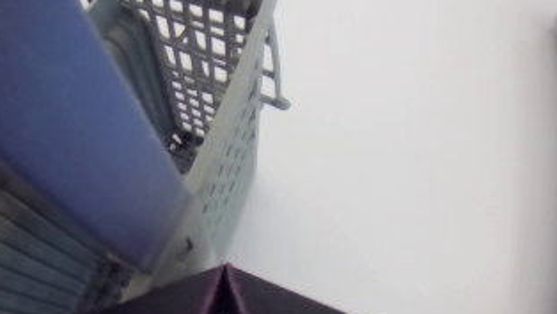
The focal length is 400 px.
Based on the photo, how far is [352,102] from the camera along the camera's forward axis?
0.24 metres

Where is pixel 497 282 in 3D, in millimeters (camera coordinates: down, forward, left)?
(67, 193, -123)

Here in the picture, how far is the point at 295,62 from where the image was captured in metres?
0.25

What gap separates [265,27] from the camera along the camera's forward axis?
0.361 ft

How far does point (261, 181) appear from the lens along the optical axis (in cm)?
21.2

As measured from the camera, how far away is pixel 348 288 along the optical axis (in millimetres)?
189

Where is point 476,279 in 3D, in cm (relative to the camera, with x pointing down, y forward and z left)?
(6.4, 19.3, -10.9)

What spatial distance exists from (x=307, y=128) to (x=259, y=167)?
0.120 feet

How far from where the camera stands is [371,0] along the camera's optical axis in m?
0.28

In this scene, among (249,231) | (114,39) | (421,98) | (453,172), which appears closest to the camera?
(114,39)

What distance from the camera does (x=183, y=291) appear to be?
0.07 meters

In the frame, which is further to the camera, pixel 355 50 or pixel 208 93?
pixel 355 50

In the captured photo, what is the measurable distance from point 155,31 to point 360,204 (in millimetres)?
134

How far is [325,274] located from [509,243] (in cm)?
11.3

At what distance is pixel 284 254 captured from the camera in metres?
0.20

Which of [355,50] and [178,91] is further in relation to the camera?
[355,50]

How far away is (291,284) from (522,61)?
244 millimetres

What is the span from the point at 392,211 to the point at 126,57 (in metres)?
0.15

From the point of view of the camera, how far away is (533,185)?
22.1cm

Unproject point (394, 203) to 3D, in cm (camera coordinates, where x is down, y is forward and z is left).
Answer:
(2.4, 21.1, -6.3)

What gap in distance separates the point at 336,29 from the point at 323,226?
0.14 meters

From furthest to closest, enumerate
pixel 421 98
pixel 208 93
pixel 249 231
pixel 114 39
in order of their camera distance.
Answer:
pixel 421 98, pixel 249 231, pixel 208 93, pixel 114 39
